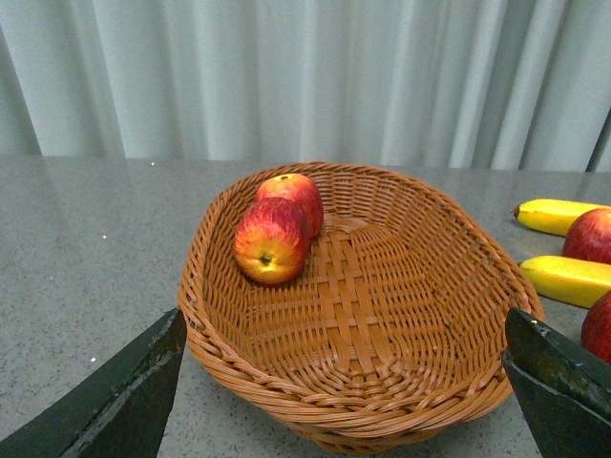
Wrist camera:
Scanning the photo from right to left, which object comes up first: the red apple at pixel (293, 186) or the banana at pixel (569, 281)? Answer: the banana
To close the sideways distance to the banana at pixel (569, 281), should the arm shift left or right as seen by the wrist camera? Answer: right
